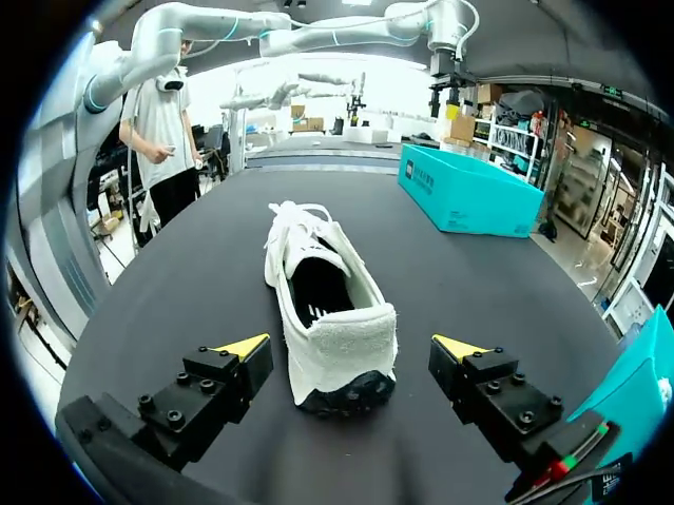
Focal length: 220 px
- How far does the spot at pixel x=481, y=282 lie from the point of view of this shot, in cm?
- around 29.7 centimetres
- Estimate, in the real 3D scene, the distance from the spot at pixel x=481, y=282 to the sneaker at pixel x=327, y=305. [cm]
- around 25.6 centimetres
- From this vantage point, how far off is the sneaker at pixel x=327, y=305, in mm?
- around 204 millimetres
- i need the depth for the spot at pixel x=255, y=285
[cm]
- around 28.7 centimetres
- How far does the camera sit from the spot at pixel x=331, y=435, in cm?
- around 13.6 centimetres
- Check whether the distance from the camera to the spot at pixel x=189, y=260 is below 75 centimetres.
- yes
